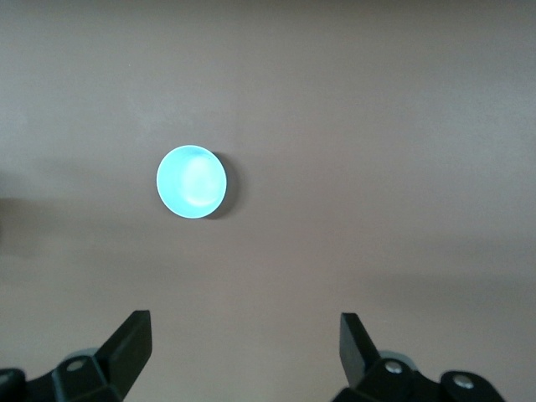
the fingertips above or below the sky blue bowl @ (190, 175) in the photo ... Below.
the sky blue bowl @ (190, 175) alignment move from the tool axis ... Left: 12.4 cm, up: 5.9 cm.
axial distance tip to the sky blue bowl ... 41.2 cm.
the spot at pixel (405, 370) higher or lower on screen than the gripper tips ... Lower.
